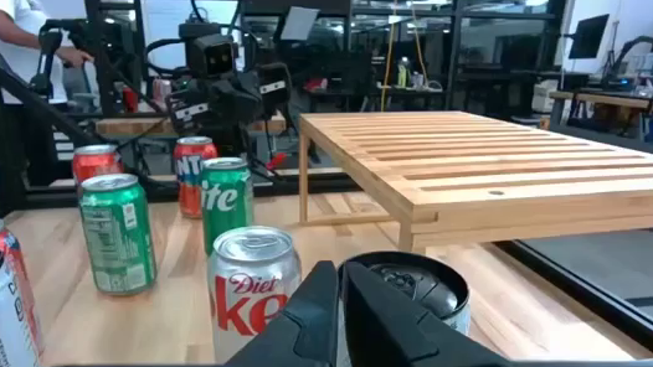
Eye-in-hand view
The physical length of the green can at pixel x=114, y=210 comes to roughly 13.2 cm.
The estimated depth of the green can at pixel x=114, y=210 from the camera is 40.0 cm.
Comparing the silver-topped can at pixel x=255, y=260 with the red can at pixel x=194, y=150, the nearer to the camera is the silver-topped can.
The green can at pixel x=114, y=210 lies at a distance from the red can at pixel x=194, y=150 of about 23.9 cm.
